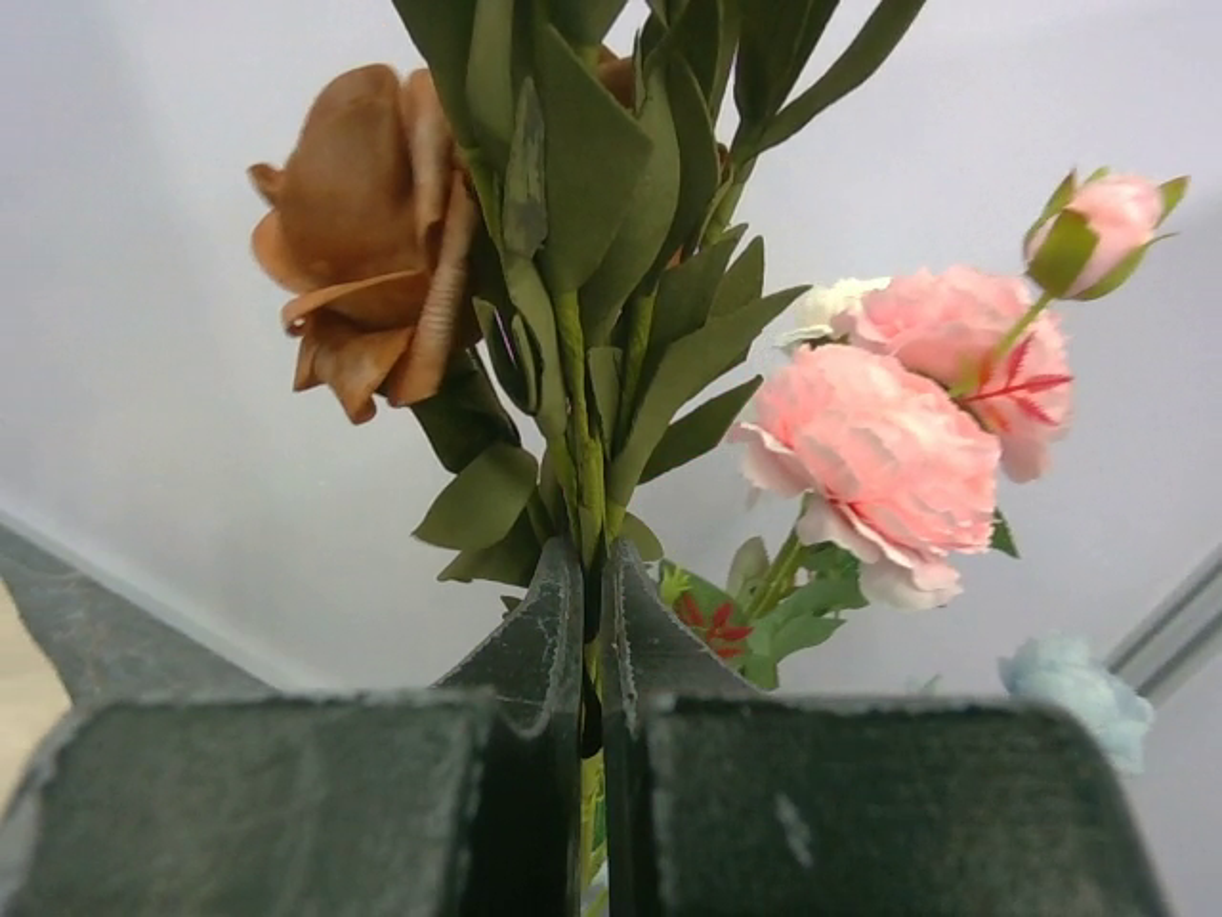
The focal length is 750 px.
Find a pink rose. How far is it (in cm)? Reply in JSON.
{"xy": [892, 469], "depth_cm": 18.9}
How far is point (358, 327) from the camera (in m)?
0.112
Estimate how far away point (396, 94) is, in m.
0.107
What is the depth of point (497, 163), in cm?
10.1
